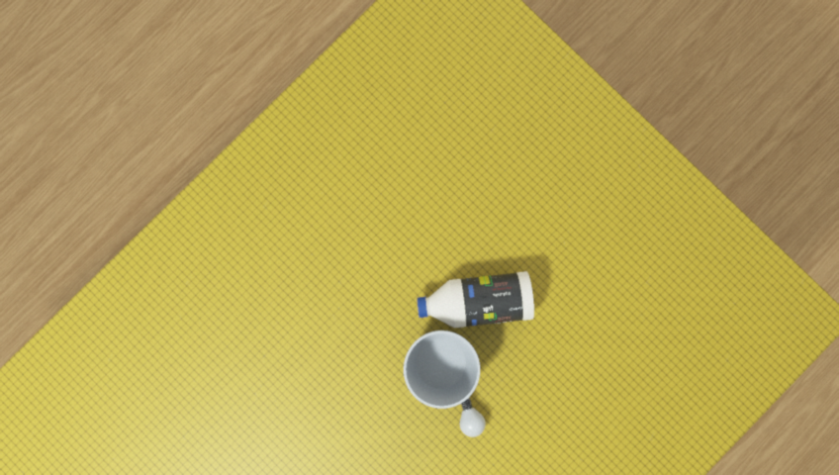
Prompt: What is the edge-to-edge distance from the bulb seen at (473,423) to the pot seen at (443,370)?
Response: 1.2 cm

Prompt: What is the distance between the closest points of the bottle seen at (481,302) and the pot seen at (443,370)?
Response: 0.8 cm

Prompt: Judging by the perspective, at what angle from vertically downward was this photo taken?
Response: 4°

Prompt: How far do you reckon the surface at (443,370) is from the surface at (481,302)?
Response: 13.2 cm

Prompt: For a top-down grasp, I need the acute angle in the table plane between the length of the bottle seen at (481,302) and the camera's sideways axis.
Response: 6°

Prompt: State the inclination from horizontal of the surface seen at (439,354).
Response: 0°

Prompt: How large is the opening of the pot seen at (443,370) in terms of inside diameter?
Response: 9.9 cm

